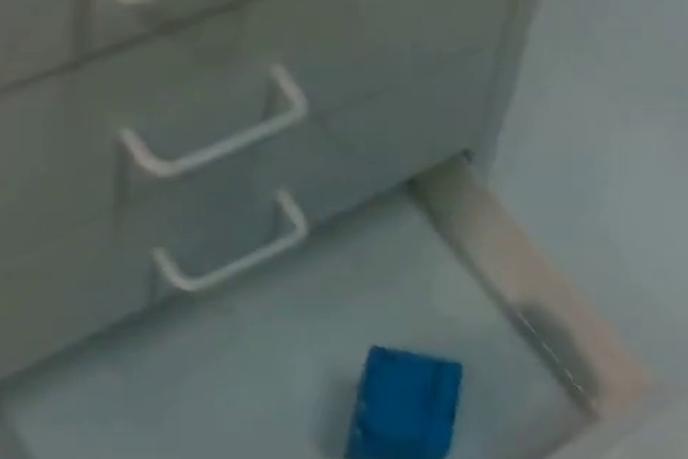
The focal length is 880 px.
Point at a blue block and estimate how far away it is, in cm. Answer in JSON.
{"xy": [408, 390], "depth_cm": 44.3}
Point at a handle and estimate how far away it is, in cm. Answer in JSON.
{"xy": [160, 166], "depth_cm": 33.9}
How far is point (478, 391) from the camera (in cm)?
51.5
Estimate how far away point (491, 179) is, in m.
0.60
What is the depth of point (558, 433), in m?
0.50
